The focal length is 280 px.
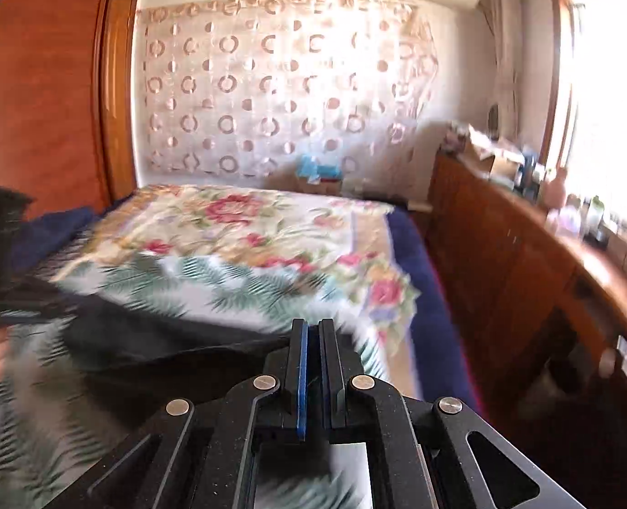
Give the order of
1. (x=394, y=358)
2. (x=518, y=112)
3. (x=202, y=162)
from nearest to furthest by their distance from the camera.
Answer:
(x=394, y=358)
(x=518, y=112)
(x=202, y=162)

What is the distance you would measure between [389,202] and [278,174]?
33.00 inches

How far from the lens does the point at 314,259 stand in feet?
3.229

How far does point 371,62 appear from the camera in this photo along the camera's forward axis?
157.5 cm

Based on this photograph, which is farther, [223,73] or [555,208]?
[223,73]

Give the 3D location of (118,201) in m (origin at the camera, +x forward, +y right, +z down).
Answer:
(1.242, -1.036, -0.284)

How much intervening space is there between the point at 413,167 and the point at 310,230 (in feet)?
3.924

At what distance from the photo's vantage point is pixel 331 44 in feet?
5.015

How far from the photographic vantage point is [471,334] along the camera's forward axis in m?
1.273

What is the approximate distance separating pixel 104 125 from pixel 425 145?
2.023 m

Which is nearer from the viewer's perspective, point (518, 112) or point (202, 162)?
point (518, 112)

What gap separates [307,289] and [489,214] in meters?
1.065

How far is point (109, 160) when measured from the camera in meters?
1.128

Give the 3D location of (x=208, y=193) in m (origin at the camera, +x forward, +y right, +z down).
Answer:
(1.397, -0.544, -0.317)

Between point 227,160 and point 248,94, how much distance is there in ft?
1.725

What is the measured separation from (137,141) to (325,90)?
157.2cm

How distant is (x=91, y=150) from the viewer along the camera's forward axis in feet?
3.256

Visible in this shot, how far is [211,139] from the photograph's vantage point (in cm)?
192.2

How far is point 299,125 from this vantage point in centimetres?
186.7

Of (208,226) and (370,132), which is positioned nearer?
(208,226)

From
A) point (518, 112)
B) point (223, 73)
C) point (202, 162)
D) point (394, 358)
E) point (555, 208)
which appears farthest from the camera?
point (202, 162)

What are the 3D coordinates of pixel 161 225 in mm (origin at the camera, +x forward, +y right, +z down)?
(1098, -649, -126)

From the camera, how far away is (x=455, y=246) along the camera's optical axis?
157.7cm
